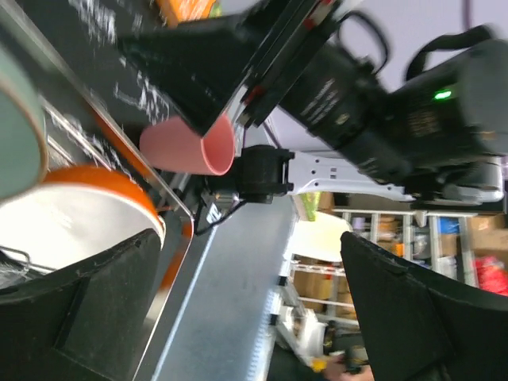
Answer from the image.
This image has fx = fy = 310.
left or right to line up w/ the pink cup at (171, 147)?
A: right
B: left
B

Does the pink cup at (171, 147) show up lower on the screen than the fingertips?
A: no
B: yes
A

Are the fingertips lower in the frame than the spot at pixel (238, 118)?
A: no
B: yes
B

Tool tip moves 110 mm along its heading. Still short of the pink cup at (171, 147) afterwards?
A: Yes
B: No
A

